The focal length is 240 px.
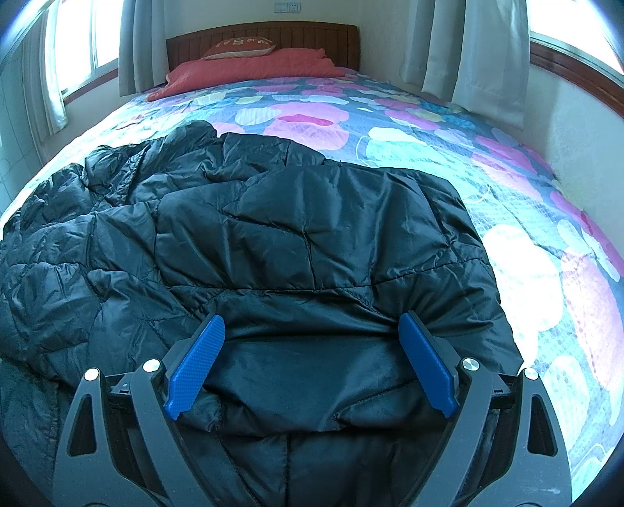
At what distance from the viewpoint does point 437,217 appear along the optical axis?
0.451ft

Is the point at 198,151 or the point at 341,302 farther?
the point at 198,151

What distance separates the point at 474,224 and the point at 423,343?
0.479 ft

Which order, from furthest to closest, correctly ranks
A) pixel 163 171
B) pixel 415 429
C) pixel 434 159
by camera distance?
pixel 434 159, pixel 163 171, pixel 415 429

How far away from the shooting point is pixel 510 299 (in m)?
0.124

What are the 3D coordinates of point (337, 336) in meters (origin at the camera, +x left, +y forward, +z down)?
(-0.011, 0.106, 0.038)

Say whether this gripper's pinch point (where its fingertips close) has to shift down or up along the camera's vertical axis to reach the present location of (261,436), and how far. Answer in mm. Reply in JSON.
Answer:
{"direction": "down", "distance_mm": 42}

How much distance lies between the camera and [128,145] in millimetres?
224

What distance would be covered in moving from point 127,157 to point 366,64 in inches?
59.06

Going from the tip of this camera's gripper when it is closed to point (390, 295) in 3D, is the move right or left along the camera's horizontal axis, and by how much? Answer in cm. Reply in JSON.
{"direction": "right", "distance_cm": 3.6}

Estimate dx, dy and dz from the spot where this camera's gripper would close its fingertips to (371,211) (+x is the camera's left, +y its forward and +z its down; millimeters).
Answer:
(-32, 6, -60)

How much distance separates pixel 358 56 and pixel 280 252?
1665 millimetres

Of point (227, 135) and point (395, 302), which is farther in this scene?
point (227, 135)

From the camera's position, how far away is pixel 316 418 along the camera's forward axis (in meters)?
0.079

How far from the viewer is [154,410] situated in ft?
0.142

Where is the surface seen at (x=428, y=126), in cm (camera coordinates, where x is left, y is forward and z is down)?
(-21.9, 37.8, -24.1)

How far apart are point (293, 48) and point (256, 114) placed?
1094 mm

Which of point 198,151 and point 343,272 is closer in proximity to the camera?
point 343,272

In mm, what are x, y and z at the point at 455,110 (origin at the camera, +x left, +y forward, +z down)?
(-419, 528, -420)

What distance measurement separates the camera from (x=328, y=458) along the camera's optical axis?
7.3cm

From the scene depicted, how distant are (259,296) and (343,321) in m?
0.042

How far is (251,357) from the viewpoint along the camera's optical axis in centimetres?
9.9

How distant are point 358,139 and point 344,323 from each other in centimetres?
25.7

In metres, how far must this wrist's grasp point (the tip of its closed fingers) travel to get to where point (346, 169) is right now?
0.098

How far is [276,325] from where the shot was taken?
10.7 cm

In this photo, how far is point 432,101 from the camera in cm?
62.7

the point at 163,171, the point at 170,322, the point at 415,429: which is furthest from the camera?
the point at 163,171
